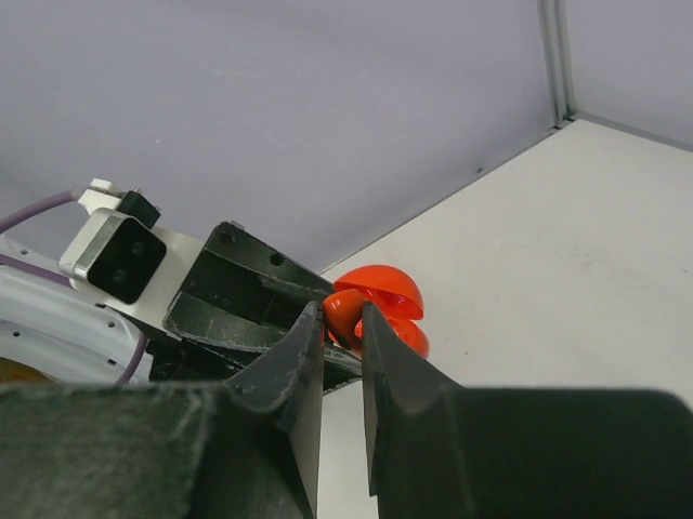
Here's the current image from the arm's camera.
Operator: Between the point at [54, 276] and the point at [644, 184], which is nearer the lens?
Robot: The point at [54, 276].
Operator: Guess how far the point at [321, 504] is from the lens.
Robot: About 0.45 metres.
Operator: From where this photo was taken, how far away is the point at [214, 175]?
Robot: About 0.67 metres.
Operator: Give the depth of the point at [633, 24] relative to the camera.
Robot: About 0.59 metres.
